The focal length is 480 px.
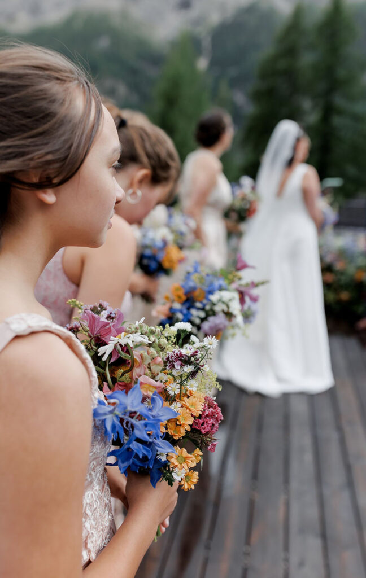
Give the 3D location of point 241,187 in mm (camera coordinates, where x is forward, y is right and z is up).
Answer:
(4750, 581, 1013)

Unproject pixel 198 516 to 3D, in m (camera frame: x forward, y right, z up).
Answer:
(2.56, 0.08, -1.22)

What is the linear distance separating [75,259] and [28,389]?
32.8 inches

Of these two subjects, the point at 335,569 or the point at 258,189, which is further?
the point at 258,189

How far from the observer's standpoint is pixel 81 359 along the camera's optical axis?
72cm

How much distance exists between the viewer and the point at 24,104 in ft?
2.26

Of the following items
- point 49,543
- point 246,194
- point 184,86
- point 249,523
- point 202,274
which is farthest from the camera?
point 184,86

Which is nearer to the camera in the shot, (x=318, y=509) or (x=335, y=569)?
(x=335, y=569)

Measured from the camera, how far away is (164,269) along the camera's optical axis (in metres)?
2.54

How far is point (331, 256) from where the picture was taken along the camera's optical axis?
6.39m

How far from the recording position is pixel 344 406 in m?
3.86

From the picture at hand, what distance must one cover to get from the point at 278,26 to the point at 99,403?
23.3 m

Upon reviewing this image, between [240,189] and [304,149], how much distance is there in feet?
2.29

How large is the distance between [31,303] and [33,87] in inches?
12.9

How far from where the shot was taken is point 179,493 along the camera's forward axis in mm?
2736

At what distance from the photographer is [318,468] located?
3.05m

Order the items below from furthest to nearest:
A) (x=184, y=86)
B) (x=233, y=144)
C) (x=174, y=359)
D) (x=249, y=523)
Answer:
(x=233, y=144)
(x=184, y=86)
(x=249, y=523)
(x=174, y=359)

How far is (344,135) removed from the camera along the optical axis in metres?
20.3

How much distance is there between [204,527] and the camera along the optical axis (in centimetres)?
249

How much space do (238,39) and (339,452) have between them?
861 inches

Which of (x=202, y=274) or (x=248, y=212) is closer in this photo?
(x=202, y=274)

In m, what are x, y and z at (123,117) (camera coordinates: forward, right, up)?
(1.83, -0.23, 0.66)

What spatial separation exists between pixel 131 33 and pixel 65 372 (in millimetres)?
22130
